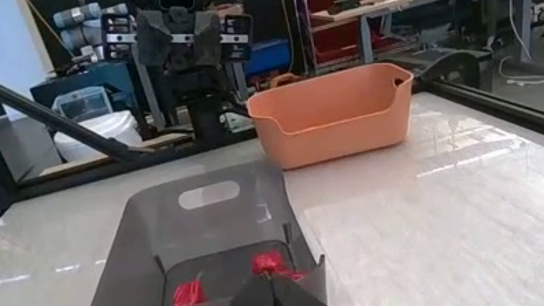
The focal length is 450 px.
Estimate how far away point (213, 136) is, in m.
0.73
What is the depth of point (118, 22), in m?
0.55
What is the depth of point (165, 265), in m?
0.43
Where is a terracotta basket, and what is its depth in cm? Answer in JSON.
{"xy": [319, 107], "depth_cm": 65.8}
